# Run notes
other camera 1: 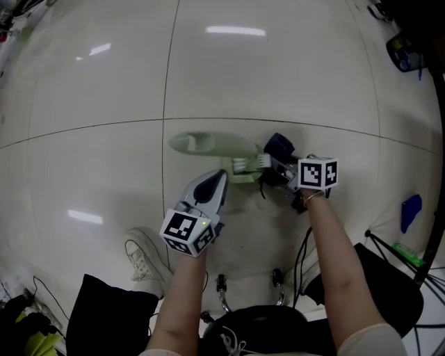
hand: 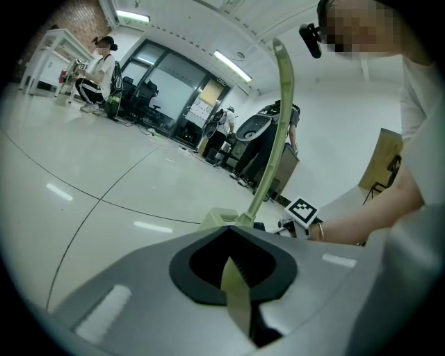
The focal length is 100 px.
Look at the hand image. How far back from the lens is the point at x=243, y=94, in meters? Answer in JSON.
{"value_m": 3.02}
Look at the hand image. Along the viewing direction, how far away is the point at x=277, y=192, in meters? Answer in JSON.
{"value_m": 1.51}
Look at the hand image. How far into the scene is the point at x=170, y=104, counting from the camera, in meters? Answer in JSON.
{"value_m": 2.51}
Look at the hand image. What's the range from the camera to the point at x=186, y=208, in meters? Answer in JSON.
{"value_m": 0.29}
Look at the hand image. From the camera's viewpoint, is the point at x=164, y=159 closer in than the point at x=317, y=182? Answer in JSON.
{"value": true}
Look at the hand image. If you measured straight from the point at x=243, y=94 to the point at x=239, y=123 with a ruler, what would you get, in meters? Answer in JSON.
{"value_m": 1.08}
